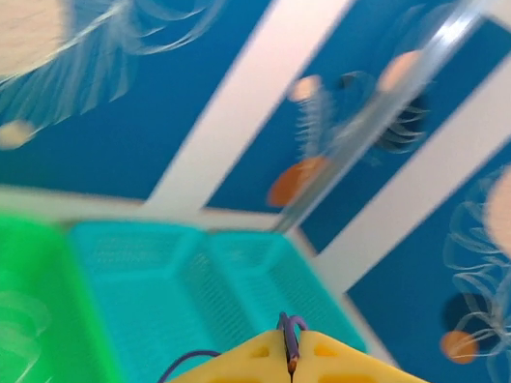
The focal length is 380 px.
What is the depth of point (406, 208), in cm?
81.3
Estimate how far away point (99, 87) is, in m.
0.477
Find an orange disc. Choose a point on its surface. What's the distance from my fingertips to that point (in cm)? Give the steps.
Where the fingertips would meet: at (293, 352), depth ≈ 9.4 cm
Orange disc: at (459, 346), depth ≈ 72.5 cm
Ahead = object depth − fingertip depth = 72.5 − 9.4 = 63.1 cm
Right of the fingertips ≈ 32.9 cm
Down from the fingertips ≈ 22.5 cm
Straight-line distance = √(ahead² + right² + down²) = √(63.1² + 32.9² + 22.5²) = 74.6 cm
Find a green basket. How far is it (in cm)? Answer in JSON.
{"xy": [49, 381], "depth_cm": 47.5}
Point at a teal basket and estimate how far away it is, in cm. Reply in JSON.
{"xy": [178, 289], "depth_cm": 73.7}
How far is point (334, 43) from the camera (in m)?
0.640
